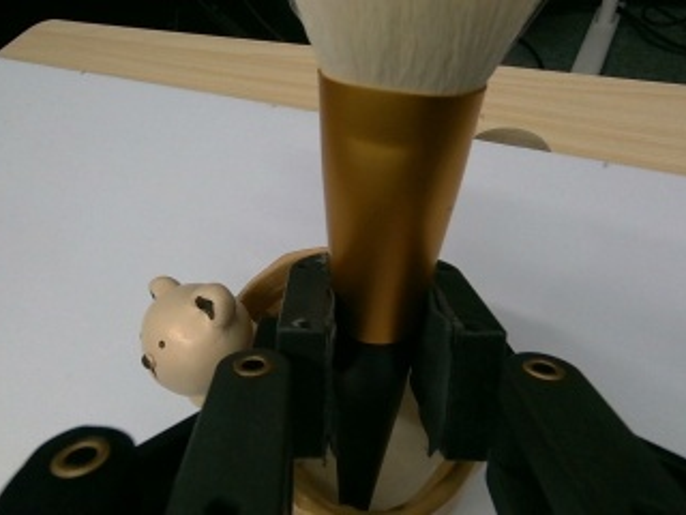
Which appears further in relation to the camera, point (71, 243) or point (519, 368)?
point (71, 243)

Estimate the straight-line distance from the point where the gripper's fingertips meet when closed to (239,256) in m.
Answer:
0.14

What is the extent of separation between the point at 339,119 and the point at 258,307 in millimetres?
64

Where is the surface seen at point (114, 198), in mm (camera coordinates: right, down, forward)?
(-142, -37, 283)

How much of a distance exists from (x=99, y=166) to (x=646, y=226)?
0.31 metres

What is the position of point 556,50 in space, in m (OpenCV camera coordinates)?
(0.570, -0.554, 1.266)

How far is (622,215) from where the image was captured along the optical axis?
213 mm

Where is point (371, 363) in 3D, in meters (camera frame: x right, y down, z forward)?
(0.005, 0.020, 0.089)

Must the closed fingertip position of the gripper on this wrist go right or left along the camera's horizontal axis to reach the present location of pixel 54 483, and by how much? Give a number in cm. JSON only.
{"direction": "left", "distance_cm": 3.7}

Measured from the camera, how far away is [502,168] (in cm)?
24.1

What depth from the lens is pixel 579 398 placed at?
2.50 inches

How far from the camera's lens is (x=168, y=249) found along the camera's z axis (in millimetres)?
250

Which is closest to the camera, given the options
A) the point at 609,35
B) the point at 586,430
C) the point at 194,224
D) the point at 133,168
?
the point at 586,430

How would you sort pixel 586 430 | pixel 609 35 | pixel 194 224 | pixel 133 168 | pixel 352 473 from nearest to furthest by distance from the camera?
1. pixel 586 430
2. pixel 352 473
3. pixel 194 224
4. pixel 133 168
5. pixel 609 35

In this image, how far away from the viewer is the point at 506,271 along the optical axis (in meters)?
0.21

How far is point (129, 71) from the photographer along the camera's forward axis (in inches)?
16.03

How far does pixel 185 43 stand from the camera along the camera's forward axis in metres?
0.41

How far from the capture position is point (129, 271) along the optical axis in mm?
247

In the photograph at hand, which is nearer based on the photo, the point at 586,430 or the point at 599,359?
the point at 586,430

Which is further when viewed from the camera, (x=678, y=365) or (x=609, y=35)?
(x=609, y=35)

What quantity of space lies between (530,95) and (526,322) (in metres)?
0.17

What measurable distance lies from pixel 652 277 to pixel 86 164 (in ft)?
1.08

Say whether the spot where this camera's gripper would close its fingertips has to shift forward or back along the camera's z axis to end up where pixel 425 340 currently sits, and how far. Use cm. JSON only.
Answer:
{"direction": "back", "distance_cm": 2.6}

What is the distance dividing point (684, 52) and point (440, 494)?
1.47m

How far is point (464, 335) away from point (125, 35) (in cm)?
49.5

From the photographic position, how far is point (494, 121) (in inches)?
11.50

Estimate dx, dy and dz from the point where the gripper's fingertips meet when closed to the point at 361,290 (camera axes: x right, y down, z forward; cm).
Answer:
(-0.1, -0.1, -3.1)
